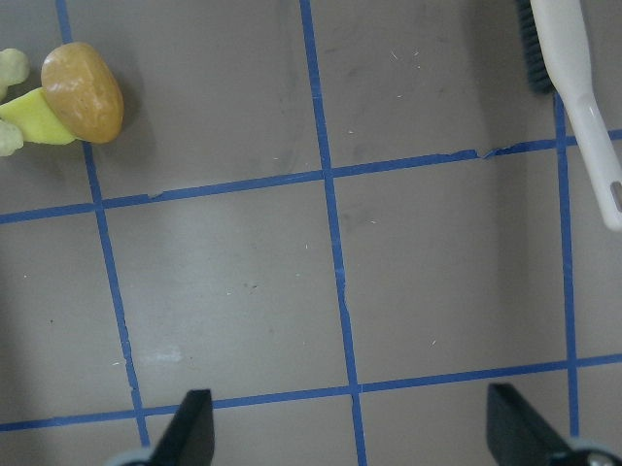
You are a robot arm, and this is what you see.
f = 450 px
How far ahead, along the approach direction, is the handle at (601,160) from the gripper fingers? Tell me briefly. Estimated 23.4 centimetres.
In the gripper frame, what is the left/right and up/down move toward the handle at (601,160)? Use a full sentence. 23.0 centimetres to the right and 9.7 centimetres up should do it.
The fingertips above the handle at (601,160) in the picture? No.
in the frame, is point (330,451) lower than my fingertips Yes.
